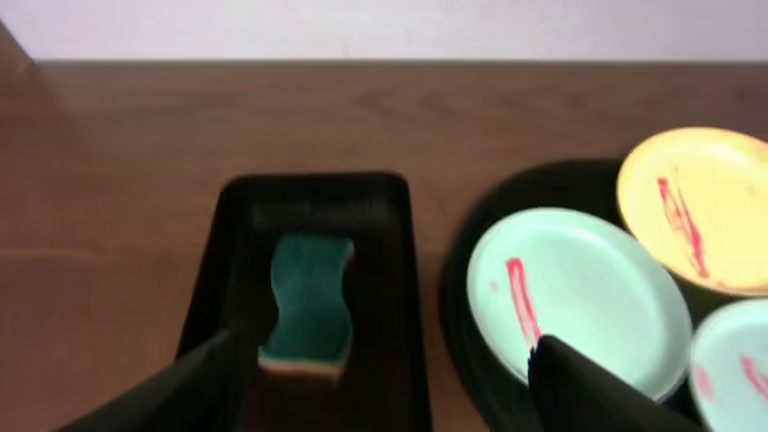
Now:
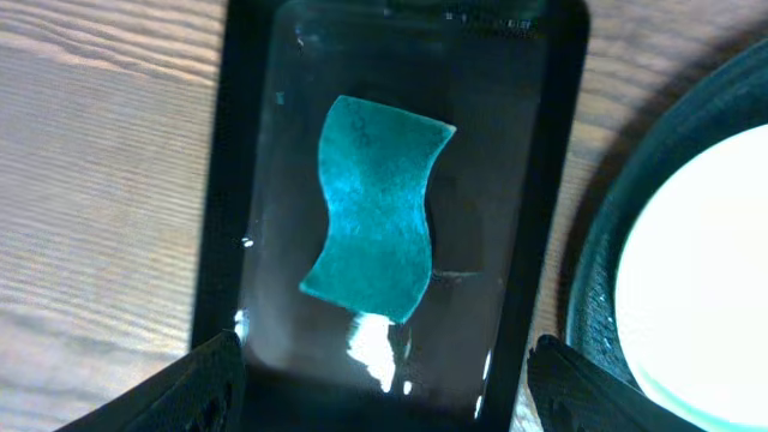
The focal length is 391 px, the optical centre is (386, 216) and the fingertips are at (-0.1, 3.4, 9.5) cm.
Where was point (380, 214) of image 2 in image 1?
[313, 297]
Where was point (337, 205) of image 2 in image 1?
[284, 297]
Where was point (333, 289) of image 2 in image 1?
[284, 349]
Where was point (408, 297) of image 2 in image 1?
[340, 344]
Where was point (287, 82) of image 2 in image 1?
[248, 245]
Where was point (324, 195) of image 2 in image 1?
[275, 297]
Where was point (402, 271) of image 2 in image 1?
[332, 328]
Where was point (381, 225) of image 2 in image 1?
[314, 302]
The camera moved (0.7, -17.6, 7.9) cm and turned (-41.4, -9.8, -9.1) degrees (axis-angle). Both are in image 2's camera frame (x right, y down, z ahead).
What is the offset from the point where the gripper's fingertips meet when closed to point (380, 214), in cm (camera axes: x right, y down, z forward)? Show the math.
Match in image 1: (313, 297)
Lens distortion: small
With the camera's turn undone = (313, 297) rotated by (41.4, 9.8, 9.1) degrees = (390, -14)
Parallax in y = -14 − 214 = -228 px
Pixels from centre = -14 − 216 = -230 px
Depth = (focal length × move down − pixels from centre × move ahead) ÷ parallax = (391 × (-17.6) − (-230) × 7.9) ÷ (-228) = (-6881.6 − (-1817)) ÷ (-228) = -5064.6 ÷ (-228) = 22.2 cm
Right of the camera = (x − centre x) × depth ÷ focal length = (380 − 386) × 22.2 ÷ 391 = -0.3 cm
Down from the camera = (y − centre y) × depth ÷ focal length = (214 − 216) × 22.2 ÷ 391 = -0.1 cm
From the fingertips = (right, down, depth) − fingertips = (-0.3, -0.1, 22.2) − (-0.1, 3.4, 9.5) = (-0.2, -3.5, 12.7) cm
Between the fingers? no
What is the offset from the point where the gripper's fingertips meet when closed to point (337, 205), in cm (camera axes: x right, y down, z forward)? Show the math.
Match in image 1: (284, 297)
Lens distortion: small
With the camera's turn undone = (284, 297) rotated by (41.4, 9.8, 9.1) degrees = (359, -19)
Parallax in y = -19 − 205 = -224 px
Pixels from centre = -19 − 216 = -235 px
Depth = (focal length × move down − pixels from centre × move ahead) ÷ parallax = (391 × (-17.6) − (-235) × 7.9) ÷ (-224) = (-6881.6 − (-1856.5)) ÷ (-224) = -5025.1 ÷ (-224) = 22.4 cm
Right of the camera = (x − centre x) × depth ÷ focal length = (337 − 386) × 22.4 ÷ 391 = -2.8 cm
Down from the camera = (y − centre y) × depth ÷ focal length = (205 − 216) × 22.4 ÷ 391 = -0.6 cm
From the fingertips = (right, down, depth) − fingertips = (-2.8, -0.6, 22.4) − (-0.1, 3.4, 9.5) = (-2.7, -4.0, 12.9) cm
Between the fingers? no
